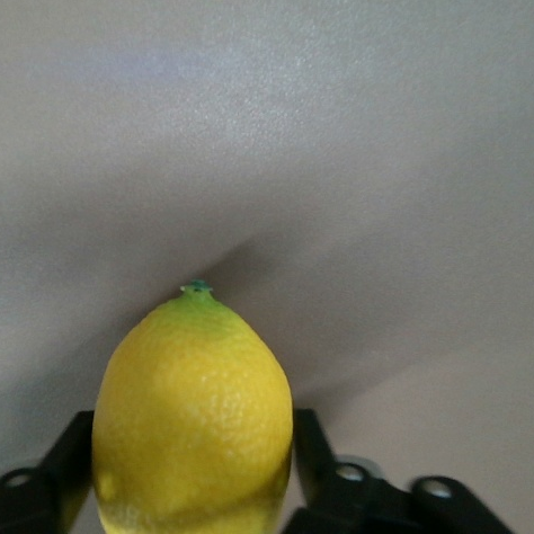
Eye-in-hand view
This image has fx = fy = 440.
Along the camera's viewing axis, the lemon at <192, 416> is 11.4 centimetres out.
The gripper, to aim squarely at the lemon at <192, 416>, must move in the image up.
